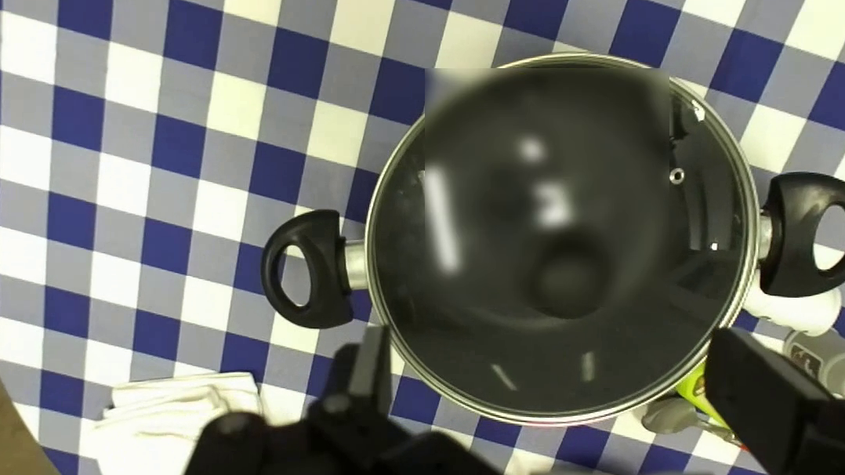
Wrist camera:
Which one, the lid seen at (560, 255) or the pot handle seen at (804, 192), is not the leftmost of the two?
the pot handle
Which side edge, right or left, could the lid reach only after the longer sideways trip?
left
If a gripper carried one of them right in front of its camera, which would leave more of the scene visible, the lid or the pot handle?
the pot handle
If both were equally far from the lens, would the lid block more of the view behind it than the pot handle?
yes
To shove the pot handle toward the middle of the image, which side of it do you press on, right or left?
right
